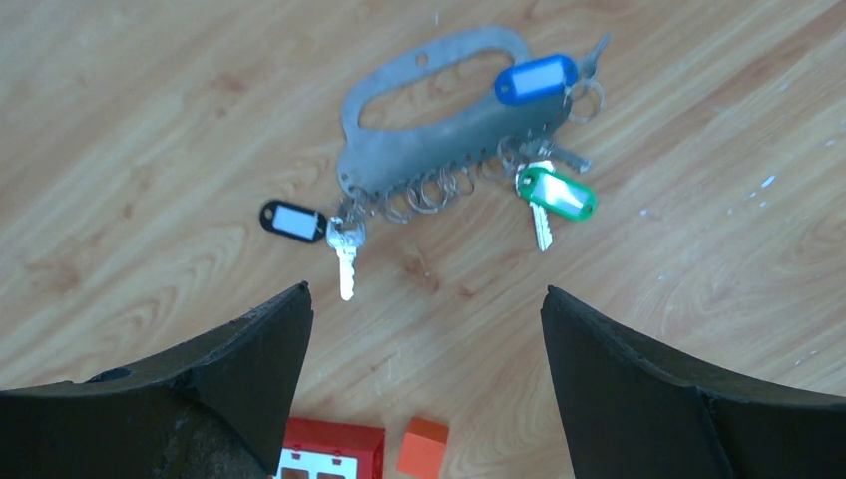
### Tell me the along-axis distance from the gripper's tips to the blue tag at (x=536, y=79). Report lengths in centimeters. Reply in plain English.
The forward distance from the fingertips along the approach axis to the blue tag at (x=536, y=79) is 15.7 centimeters.

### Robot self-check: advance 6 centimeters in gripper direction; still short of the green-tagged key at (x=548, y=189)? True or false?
True.

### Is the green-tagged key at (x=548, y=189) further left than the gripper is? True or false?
False.

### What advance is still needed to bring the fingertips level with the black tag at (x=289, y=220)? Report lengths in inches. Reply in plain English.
Along the tool axis, the black tag at (x=289, y=220) sits beyond the tool tip by 4.2 inches.

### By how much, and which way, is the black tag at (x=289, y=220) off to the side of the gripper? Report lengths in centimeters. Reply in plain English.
The left-right offset of the black tag at (x=289, y=220) with respect to the end effector is 9.1 centimeters left.

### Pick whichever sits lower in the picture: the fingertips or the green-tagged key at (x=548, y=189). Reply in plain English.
In the picture, the fingertips appear lower than the green-tagged key at (x=548, y=189).

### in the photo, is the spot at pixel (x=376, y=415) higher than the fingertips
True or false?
False.

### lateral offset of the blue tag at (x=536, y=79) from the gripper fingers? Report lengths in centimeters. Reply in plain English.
The left/right gap between the gripper fingers and the blue tag at (x=536, y=79) measures 6.4 centimeters right.

